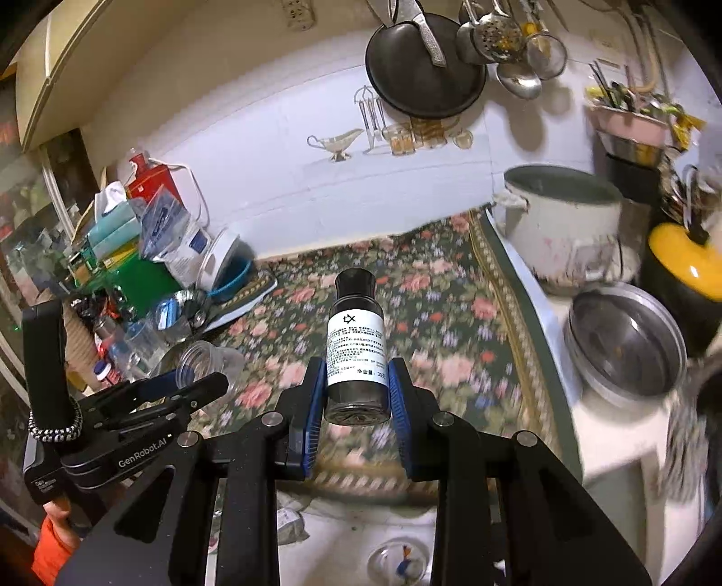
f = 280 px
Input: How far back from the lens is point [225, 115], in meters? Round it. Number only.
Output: 0.49
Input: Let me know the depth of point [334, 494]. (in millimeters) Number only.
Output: 256
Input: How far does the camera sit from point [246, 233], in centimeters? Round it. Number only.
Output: 70
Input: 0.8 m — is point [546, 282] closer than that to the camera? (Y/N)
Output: Y
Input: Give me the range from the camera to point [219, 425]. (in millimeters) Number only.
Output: 362
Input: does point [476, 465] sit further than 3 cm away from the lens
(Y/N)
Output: Y
